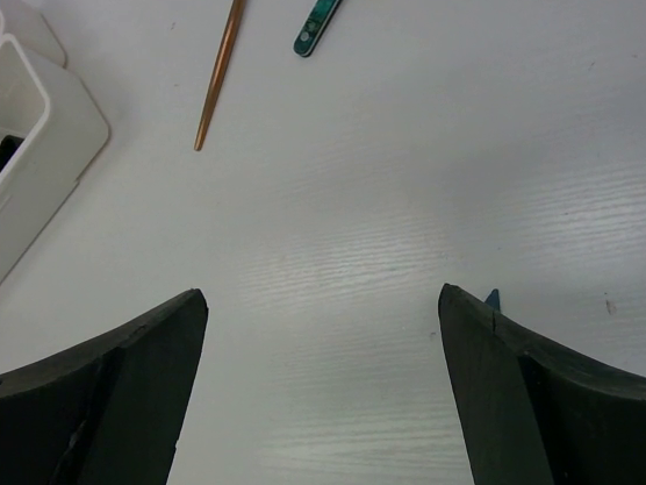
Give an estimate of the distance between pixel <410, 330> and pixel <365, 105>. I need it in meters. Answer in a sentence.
A straight line from pixel <410, 330> to pixel <365, 105> would be 0.142 meters long.
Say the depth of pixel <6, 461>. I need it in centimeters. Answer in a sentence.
In this image, the depth of pixel <6, 461> is roughly 6.2 centimeters.
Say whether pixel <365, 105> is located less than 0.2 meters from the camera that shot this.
no
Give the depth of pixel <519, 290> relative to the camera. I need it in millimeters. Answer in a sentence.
Relative to the camera, pixel <519, 290> sits at a depth of 242 millimeters.
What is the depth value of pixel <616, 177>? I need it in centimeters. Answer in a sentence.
Pixel <616, 177> appears at a camera distance of 22.5 centimeters.
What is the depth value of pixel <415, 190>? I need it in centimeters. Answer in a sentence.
Seen from the camera, pixel <415, 190> lies at a depth of 27.1 centimeters.
